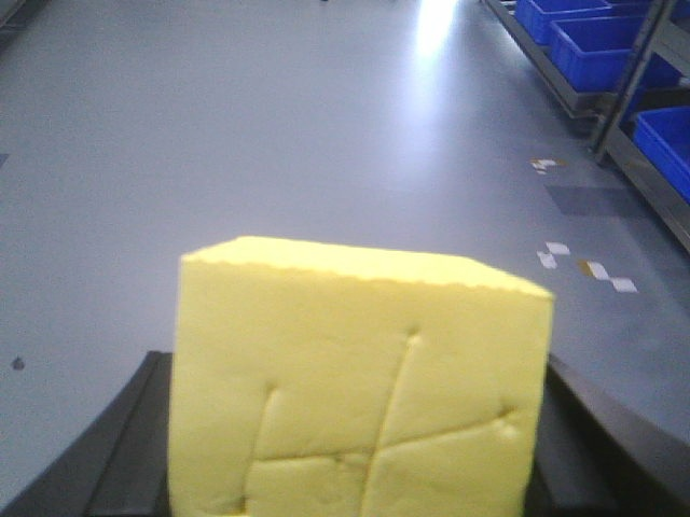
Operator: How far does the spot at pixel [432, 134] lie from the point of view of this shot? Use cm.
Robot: about 214.7 centimeters
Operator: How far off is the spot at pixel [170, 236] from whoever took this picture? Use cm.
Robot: about 156.6 centimeters
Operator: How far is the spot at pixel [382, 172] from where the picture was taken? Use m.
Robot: about 1.907 meters
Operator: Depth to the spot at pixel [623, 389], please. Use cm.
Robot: about 130.9 centimeters
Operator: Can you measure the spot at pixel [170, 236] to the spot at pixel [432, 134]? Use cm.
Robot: about 112.3 centimeters
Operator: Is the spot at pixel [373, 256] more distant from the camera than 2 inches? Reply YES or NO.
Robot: YES
